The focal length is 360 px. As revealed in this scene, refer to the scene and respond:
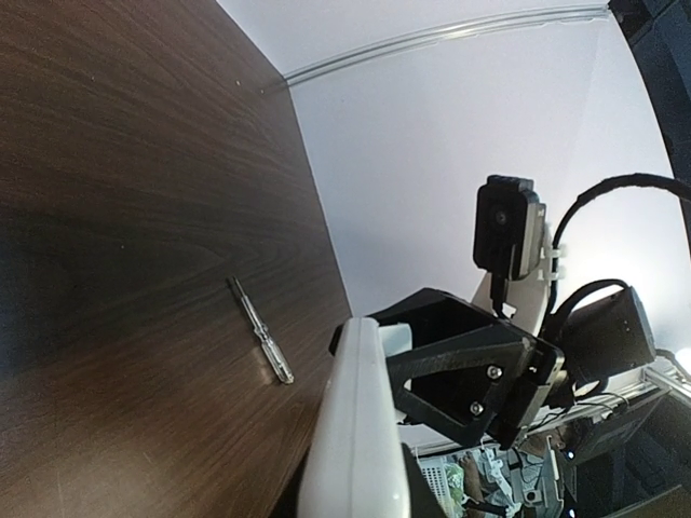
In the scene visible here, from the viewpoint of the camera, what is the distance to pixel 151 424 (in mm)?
184

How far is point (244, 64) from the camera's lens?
518mm

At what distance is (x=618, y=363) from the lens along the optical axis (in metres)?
0.190

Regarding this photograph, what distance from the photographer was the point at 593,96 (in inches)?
28.89

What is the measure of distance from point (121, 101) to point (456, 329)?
29.0 centimetres

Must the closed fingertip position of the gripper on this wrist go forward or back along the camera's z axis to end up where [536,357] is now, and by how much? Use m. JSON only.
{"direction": "forward", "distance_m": 0.081}

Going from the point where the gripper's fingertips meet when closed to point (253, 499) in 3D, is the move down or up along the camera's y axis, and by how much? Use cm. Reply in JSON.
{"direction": "down", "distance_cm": 13.9}

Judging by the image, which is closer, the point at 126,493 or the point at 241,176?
the point at 126,493

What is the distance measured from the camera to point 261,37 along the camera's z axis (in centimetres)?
61.7

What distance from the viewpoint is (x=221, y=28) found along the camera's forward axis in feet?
1.479

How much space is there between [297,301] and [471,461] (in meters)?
0.802

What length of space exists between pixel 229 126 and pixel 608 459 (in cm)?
479.1

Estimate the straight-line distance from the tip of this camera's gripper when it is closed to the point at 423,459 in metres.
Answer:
0.895

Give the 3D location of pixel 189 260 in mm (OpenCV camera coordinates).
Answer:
(-136, -7, 277)

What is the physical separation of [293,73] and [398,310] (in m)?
0.819

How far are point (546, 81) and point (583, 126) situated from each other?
148mm

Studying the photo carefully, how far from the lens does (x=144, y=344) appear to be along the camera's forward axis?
202mm

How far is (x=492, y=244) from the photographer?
188 mm

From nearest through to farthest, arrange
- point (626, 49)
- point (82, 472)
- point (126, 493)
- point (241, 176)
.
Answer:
point (82, 472)
point (126, 493)
point (241, 176)
point (626, 49)

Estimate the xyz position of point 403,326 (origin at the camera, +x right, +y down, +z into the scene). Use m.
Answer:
(0.025, 0.030, 0.185)

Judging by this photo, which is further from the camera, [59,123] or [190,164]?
[190,164]

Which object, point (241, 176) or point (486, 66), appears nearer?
point (241, 176)

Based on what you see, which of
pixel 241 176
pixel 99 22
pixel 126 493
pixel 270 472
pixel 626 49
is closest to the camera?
pixel 126 493

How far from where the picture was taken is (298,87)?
0.843 metres

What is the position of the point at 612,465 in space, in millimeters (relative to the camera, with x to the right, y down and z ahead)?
(2989, 2281, 3056)

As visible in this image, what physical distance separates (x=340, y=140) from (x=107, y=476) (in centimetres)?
81.6

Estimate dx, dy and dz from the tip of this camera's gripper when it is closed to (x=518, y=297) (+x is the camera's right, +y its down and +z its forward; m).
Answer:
(0.092, -0.037, 0.099)
